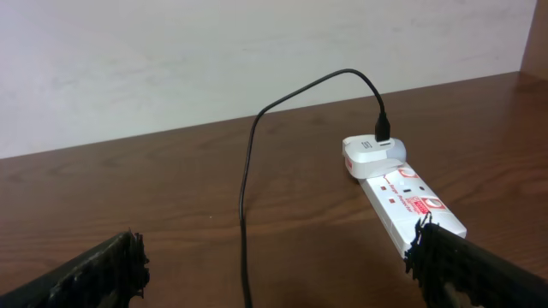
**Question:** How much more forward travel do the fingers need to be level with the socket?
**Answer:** Around 7.3 in forward.

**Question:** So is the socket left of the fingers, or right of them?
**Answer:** For the socket, it's right.

